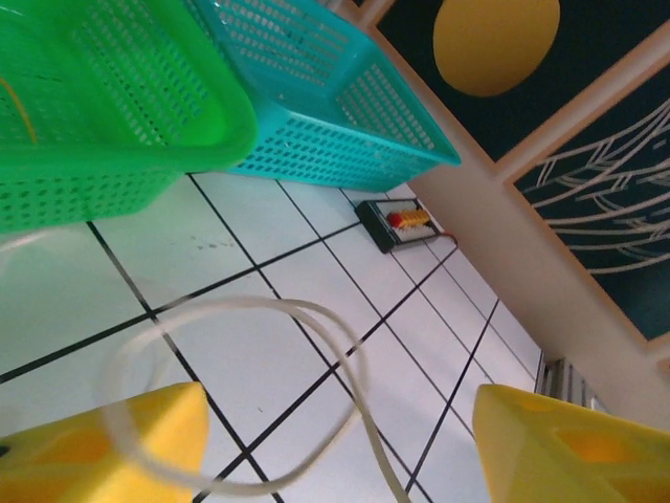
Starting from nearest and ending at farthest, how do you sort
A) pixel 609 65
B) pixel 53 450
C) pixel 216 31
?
pixel 53 450
pixel 216 31
pixel 609 65

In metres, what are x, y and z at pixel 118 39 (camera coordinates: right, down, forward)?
(-0.159, -0.159, 0.304)

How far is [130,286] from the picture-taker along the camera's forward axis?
0.252 meters

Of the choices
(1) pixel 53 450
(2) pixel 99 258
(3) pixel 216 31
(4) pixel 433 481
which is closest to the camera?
(1) pixel 53 450

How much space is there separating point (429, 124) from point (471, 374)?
1.067 feet

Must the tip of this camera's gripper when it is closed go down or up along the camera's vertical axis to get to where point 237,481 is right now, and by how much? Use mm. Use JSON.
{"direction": "down", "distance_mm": 91}

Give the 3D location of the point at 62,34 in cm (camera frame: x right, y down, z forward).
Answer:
(-21.1, -17.1, 32.0)

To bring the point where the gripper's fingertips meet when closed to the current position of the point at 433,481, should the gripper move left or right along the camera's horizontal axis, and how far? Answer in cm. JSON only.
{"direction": "right", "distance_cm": 7.7}

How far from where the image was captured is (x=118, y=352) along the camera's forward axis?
22.6cm

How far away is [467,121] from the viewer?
66.2cm

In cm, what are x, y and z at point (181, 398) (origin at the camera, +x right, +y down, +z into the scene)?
(-3.0, 2.9, 8.2)

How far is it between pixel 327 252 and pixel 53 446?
1.143 feet

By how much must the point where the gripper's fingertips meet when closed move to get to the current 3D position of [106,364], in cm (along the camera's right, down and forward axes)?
(-12.2, 2.4, 12.4)

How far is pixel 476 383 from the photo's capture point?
0.448m

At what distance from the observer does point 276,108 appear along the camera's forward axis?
0.288 meters

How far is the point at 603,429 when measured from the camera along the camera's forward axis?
71mm

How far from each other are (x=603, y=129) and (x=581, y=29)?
139 millimetres

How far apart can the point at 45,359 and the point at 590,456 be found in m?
0.227

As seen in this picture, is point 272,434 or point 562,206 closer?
point 272,434

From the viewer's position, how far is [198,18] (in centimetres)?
29.8

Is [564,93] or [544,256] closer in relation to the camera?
[564,93]

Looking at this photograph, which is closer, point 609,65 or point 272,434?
point 272,434

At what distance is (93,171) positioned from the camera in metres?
0.168

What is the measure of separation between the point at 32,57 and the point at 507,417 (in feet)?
1.251

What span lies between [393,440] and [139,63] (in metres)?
0.340

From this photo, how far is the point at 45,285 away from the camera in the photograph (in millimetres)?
221

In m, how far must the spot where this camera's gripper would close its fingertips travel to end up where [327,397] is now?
0.220
